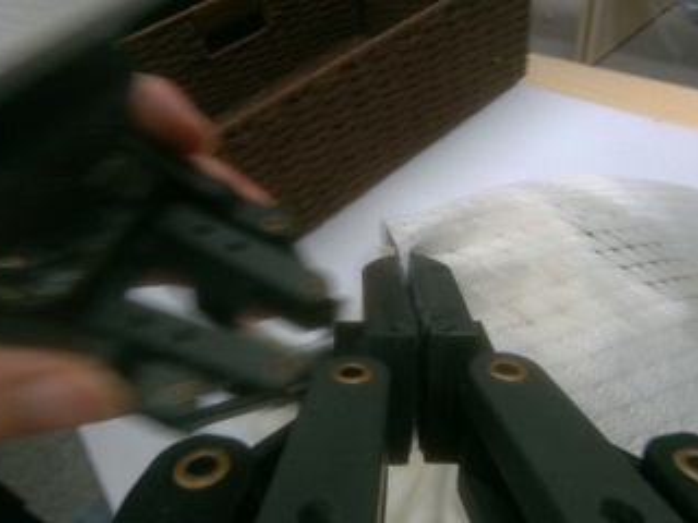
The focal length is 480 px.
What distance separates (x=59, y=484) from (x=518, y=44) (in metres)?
1.224

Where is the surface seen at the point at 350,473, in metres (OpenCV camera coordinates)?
(0.000, 0.030, 0.066)

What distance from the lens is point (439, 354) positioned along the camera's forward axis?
97 mm

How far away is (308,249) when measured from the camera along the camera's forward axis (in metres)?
0.387

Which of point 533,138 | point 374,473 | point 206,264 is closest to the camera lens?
point 374,473

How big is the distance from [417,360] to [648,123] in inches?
16.14

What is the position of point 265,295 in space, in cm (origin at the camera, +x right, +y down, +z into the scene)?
(-1.9, 0.8, 10.7)

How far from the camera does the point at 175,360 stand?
86 millimetres

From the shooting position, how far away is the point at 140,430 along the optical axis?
0.998ft

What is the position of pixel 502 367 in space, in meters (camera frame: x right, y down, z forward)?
(0.029, 0.020, 0.089)

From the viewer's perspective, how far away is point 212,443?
75 mm

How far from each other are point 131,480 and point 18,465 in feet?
3.633

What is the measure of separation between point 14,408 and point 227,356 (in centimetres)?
3.3

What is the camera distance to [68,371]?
0.075m

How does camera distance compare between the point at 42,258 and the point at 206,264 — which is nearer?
the point at 42,258

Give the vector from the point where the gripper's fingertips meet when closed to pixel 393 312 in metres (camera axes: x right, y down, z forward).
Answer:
(-0.001, 0.005, -0.005)

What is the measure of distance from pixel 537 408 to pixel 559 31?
6.688 feet

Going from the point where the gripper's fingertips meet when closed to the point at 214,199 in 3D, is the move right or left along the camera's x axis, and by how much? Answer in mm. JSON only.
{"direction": "left", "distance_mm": 43}

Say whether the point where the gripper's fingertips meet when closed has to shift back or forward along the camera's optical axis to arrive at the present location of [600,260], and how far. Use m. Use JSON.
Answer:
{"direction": "forward", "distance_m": 0.072}

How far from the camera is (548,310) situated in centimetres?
16.7

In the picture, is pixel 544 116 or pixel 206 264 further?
pixel 544 116

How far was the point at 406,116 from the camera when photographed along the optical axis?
1.329ft

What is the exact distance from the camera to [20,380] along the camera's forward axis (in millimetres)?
73

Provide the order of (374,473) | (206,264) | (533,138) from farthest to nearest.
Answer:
(533,138) → (206,264) → (374,473)

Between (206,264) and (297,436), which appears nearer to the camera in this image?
(297,436)

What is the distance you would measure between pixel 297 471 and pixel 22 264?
56mm

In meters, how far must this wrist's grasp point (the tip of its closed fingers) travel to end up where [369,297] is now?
0.007
